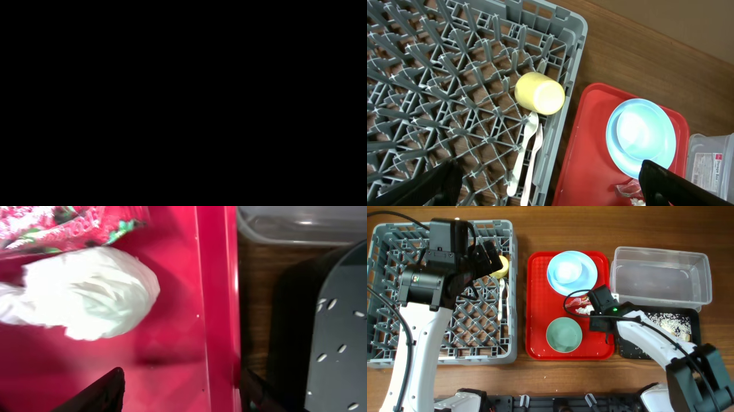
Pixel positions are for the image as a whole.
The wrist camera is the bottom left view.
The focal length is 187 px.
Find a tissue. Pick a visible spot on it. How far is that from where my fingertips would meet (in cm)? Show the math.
Where the fingertips would meet: pixel (181, 376), depth ≈ 9.5 cm
Tissue: pixel (86, 300), depth ≈ 7.2 cm
Forward = object depth - fingertip depth = 7.2 - 9.5 = -2.3 cm
Right of the fingertips ≈ -3.7 cm
Down from the fingertips ≈ -3.8 cm
Total distance = √(forward² + right² + down²) = √((-2.3)² + (-3.7)² + (-3.8)²) = 5.8 cm
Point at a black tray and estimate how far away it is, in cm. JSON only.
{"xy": [338, 332], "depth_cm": 11.7}
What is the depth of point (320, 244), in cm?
10.5
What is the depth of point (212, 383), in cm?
11.3
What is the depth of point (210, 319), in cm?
10.4
